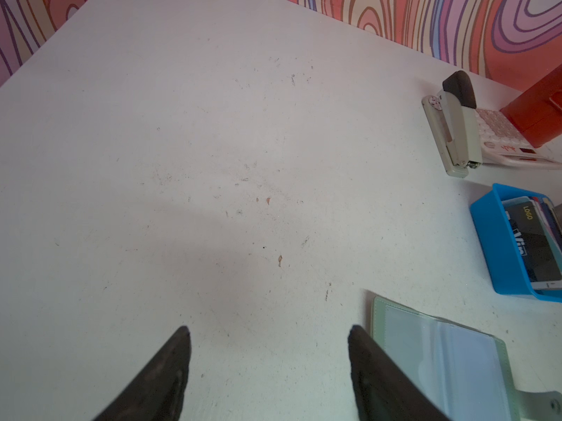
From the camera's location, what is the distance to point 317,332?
0.731 ft

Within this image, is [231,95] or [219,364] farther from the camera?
[231,95]

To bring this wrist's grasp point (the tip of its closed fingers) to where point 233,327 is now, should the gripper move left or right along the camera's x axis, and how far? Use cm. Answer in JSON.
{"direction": "left", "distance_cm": 3.7}

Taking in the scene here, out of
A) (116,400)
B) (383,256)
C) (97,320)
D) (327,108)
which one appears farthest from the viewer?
(327,108)

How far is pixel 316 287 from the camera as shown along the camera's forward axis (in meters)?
0.239

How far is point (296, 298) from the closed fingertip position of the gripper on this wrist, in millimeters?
140

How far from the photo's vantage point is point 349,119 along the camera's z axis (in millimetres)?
354

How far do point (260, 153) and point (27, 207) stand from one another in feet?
0.748

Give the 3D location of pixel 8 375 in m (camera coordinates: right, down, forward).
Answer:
(-0.190, 0.108, 0.157)

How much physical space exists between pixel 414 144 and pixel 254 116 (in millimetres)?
246

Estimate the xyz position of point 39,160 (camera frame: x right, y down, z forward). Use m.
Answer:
(-0.235, -0.045, 0.216)

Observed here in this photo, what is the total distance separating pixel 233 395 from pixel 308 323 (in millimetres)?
83

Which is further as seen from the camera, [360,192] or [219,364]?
[360,192]

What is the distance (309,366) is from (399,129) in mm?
335

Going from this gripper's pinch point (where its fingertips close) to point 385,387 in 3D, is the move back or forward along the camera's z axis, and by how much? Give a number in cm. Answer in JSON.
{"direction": "back", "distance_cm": 2.7}

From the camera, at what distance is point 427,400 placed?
6.3 cm

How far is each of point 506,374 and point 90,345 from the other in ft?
1.268

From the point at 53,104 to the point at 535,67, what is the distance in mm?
859

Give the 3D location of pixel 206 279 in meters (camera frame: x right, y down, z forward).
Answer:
(-0.070, 0.060, 0.215)

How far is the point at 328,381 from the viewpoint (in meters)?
0.209

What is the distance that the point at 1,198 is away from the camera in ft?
0.643

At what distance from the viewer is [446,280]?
0.283 meters

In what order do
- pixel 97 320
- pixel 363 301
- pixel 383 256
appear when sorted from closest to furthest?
1. pixel 97 320
2. pixel 363 301
3. pixel 383 256

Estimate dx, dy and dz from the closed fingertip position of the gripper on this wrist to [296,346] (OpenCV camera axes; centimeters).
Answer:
(1.9, 6.4, 11.9)

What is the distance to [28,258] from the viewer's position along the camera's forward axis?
18.5cm

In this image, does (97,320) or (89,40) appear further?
(89,40)

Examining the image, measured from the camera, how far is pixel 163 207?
231mm
